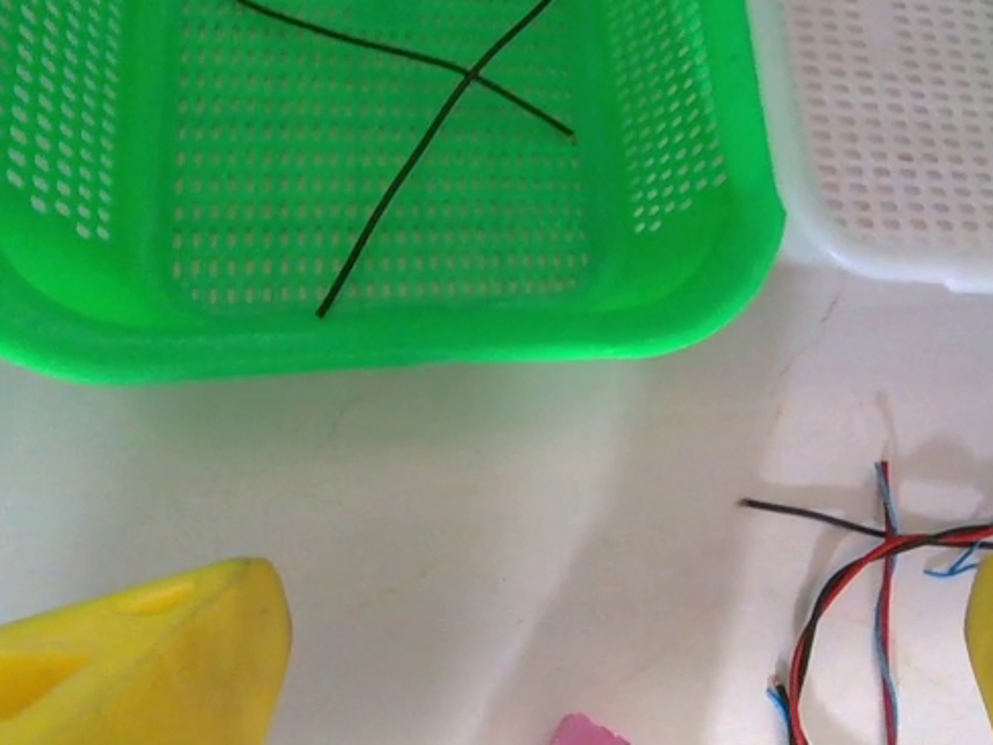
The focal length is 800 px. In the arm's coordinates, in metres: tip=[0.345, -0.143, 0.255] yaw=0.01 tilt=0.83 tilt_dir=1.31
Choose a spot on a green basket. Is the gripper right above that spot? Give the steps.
Green basket: at (180, 157)
Going straight down, the gripper lands at: (453, 591)
Error right in the picture ≈ -0.120 m
Error up in the picture ≈ 0.166 m
Picture right, in the arm's axes = (cos(yaw), sin(yaw)) = (cos(0.01), sin(0.01)) = (1.000, 0.010)
Picture up, in the arm's axes = (-sin(yaw), cos(yaw)) = (-0.010, 1.000)
Move = error right · picture right + error up · picture up = -0.120 · (1.000, 0.010) + 0.166 · (-0.010, 1.000) = (-0.122, 0.165) m
New position = tip + move = (0.345, -0.143) + (-0.122, 0.165) = (0.223, 0.022) m
Distance to move = √((-0.122)² + 0.165²) = 0.205 m
Lined up (within 0.02 m)? 0.205 ≥ 0.02, so no
